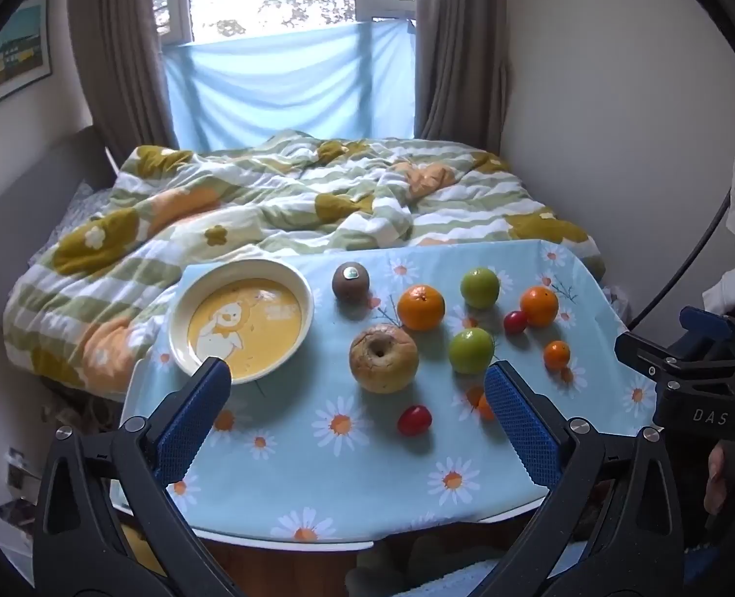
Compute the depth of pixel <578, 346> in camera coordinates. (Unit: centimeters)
35.0
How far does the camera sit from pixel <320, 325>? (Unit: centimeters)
38.4
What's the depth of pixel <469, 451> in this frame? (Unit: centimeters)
27.5
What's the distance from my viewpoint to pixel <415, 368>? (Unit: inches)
11.6
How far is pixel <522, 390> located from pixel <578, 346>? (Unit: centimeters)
36.7
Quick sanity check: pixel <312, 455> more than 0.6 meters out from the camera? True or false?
false
